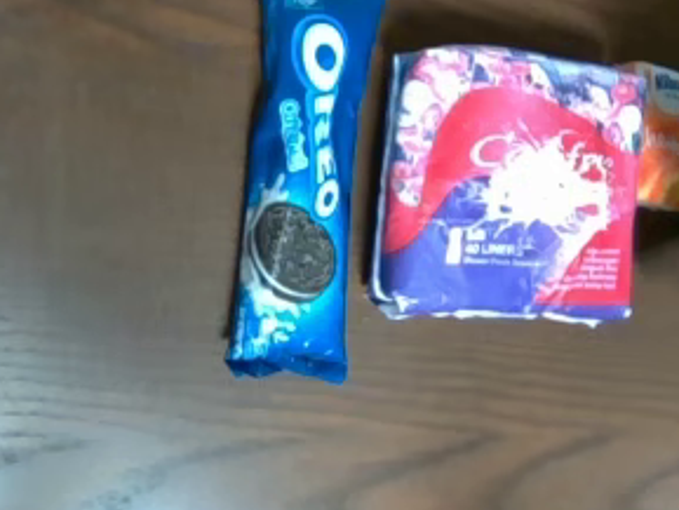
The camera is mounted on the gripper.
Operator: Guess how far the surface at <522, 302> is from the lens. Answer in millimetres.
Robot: 362
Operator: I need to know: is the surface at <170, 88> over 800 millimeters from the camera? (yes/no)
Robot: No
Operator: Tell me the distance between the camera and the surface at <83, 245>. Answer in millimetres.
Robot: 340
